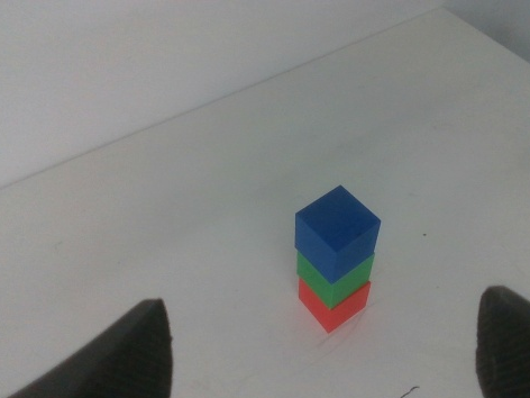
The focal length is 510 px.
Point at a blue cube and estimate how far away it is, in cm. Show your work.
Location: (336, 223)
Edge pixels: (309, 205), (363, 261)
Apparent size = √((363 − 309)² + (261 − 205)²) = 78 px
Physical size ≈ 6.8 cm
Depth = focal length × physical size ÷ apparent size = 510 × 6.8 ÷ 78 = 44.5 cm
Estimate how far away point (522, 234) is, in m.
0.596
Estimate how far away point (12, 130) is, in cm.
57.5
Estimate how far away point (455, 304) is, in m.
0.537
